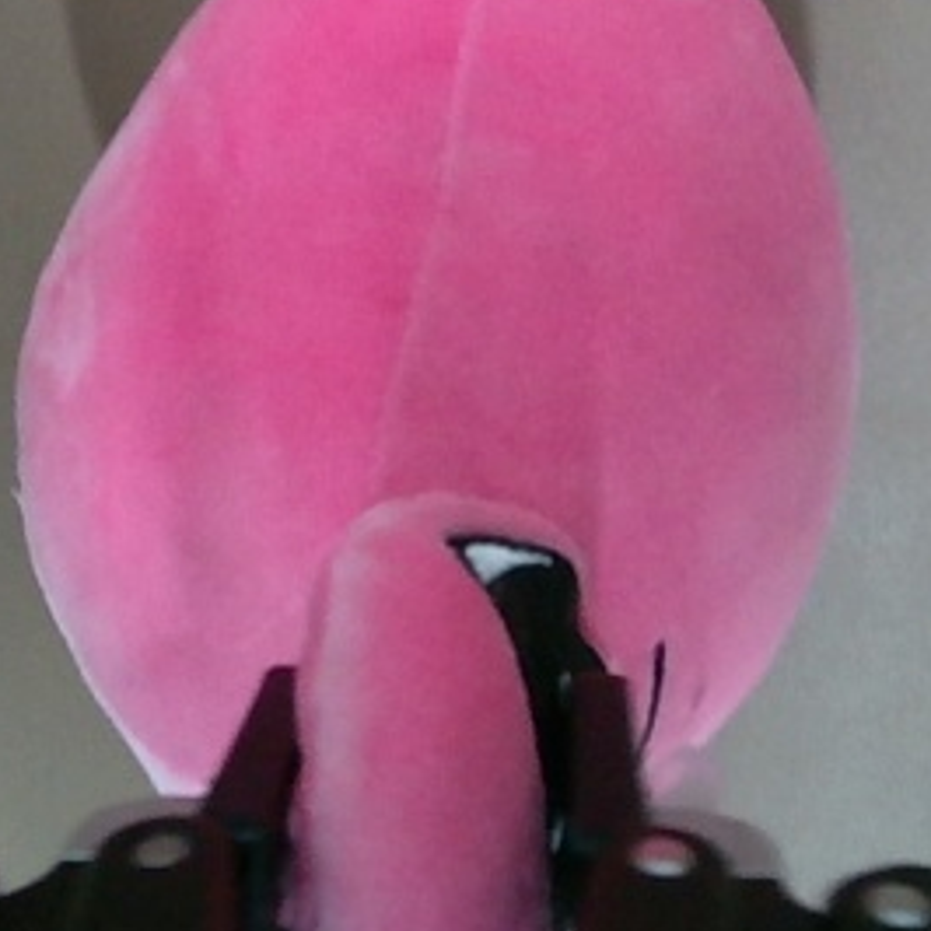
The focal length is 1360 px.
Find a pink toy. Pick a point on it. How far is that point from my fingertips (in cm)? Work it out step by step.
Where the fingertips would meet: pixel (440, 811), depth ~ 16.4 cm
Pink toy: pixel (456, 246), depth ~ 16.3 cm
Forward = object depth - fingertip depth = 16.3 - 16.4 = -0.1 cm
Right of the fingertips ~ 0.2 cm
Down from the fingertips ~ -6.8 cm
Straight-line distance = sqrt(forward**2 + right**2 + down**2) = sqrt((-0.1)**2 + 0.2**2 + (-6.8)**2) = 6.8 cm
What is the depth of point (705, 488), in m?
0.174
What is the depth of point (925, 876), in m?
0.113
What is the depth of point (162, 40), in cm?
26.5
